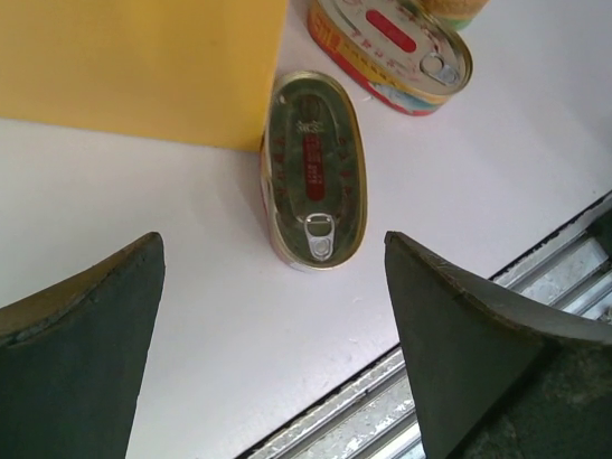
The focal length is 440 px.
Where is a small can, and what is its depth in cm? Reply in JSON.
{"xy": [404, 55], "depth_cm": 34.5}
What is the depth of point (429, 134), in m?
0.373
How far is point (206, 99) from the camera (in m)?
0.262
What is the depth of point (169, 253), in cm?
32.7
